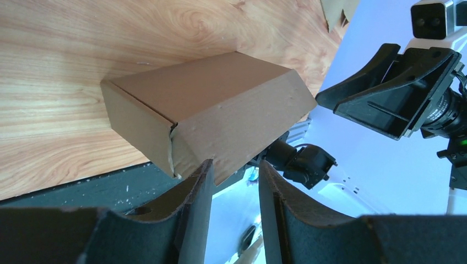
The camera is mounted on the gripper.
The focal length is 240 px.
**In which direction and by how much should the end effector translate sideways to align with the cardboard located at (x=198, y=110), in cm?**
2.7 centimetres left

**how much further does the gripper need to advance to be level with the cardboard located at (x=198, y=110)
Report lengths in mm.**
42 millimetres

